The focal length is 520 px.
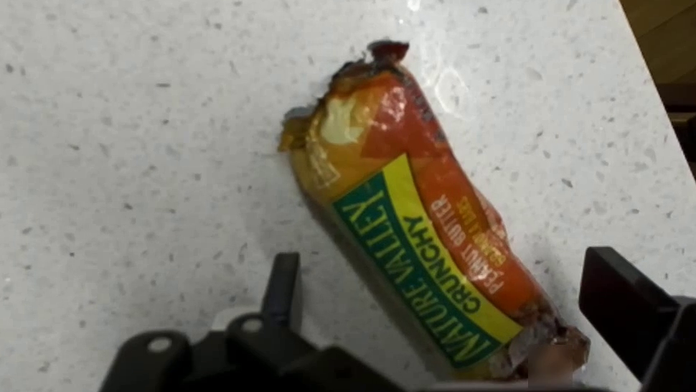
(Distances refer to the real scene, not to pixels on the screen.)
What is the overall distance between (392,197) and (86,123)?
95mm

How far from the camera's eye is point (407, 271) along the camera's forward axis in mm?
148

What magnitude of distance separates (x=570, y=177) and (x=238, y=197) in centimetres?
11.1

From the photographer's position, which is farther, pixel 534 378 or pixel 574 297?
pixel 574 297

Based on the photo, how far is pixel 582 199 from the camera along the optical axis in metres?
0.181

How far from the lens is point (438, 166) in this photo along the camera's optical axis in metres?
0.143

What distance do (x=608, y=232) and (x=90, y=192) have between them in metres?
0.173

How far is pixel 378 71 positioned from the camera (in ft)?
0.455

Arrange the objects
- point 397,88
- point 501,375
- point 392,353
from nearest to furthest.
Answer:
point 397,88
point 501,375
point 392,353

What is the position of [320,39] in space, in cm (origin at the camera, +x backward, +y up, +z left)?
(-16.2, 4.8, 0.8)

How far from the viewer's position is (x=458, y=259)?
5.83 inches

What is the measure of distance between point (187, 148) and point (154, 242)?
0.032 m

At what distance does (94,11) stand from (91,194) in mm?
54

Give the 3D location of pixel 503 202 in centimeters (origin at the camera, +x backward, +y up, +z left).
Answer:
(-17.8, -0.2, -5.3)

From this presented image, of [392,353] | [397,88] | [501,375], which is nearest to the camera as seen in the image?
[397,88]

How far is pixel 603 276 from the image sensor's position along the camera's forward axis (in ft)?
0.483

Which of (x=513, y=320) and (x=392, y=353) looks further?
(x=392, y=353)

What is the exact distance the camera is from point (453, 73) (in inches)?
6.61

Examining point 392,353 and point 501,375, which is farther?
point 392,353

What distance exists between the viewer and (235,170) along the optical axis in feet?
0.545

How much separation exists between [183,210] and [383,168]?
6.8 cm

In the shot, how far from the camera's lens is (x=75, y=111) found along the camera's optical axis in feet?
0.517

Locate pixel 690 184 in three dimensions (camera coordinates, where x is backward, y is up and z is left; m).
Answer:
(-0.184, 0.004, -0.120)
